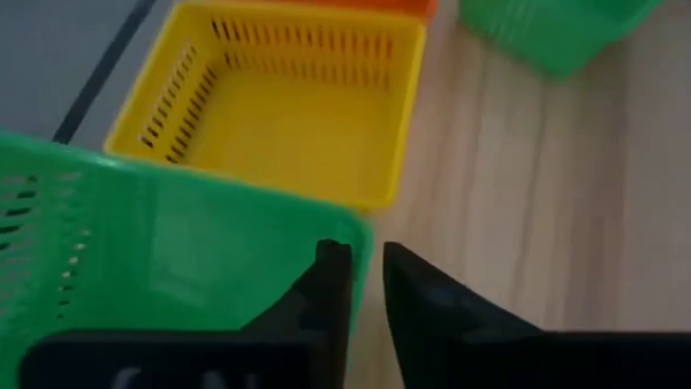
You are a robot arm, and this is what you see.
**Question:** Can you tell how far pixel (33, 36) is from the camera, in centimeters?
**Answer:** 148.0

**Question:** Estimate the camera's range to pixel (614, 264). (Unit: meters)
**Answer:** 0.205

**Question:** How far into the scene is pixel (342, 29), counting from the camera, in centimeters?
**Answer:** 22.4

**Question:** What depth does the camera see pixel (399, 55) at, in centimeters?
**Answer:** 22.9

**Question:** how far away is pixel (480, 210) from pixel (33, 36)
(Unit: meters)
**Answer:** 1.955

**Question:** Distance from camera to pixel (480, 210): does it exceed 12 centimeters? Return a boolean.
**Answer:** True

